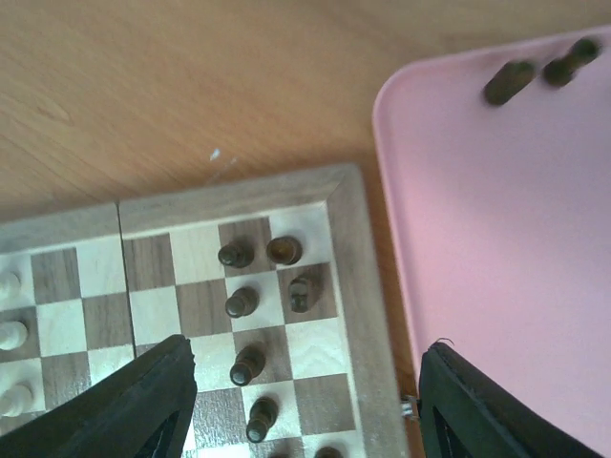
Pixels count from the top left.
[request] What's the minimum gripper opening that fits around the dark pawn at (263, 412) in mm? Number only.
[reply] 13
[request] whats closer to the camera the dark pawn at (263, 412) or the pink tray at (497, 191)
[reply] dark pawn
